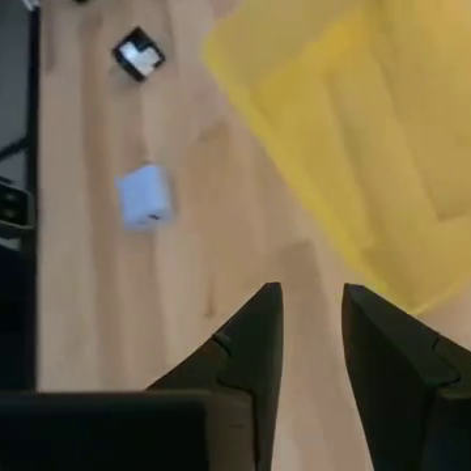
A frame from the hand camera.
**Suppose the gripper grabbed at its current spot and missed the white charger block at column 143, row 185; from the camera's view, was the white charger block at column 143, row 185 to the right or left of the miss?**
Left

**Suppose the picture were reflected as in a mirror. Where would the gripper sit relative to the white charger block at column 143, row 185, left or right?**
Left

